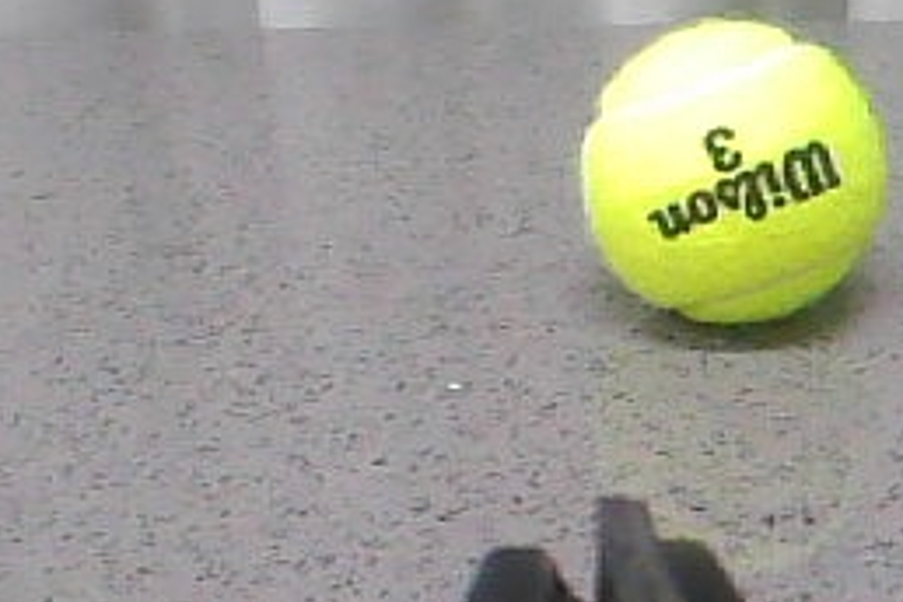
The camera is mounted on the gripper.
the ball at pixel (736, 155) real width:
6.8 centimeters
depth reading for the ball at pixel (736, 155):
37.5 centimeters
